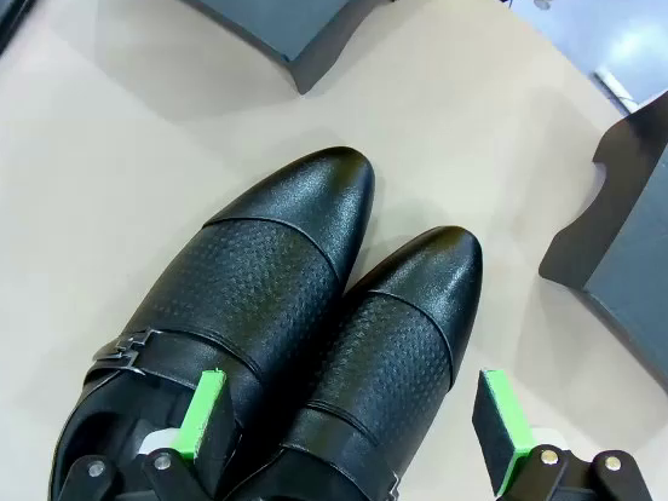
> The surface at (599,45) or the surface at (51,299): which one is nearer the camera? Reply in plain English.
The closer one is the surface at (51,299).
> Measure how far the surface at (178,386) and the surface at (51,299) are from each other. Answer in millimetres. Reply in plain English.
140 millimetres
> How far does the surface at (178,386) lie from the point of view of this shot? Answer in millimetres. Reply in plain English.
The camera is 164 millimetres from the surface at (178,386).
> For my depth test, please say which of the surface at (97,24) and the surface at (658,346) is the farther object. Reply in plain English.
I'd go with the surface at (97,24).
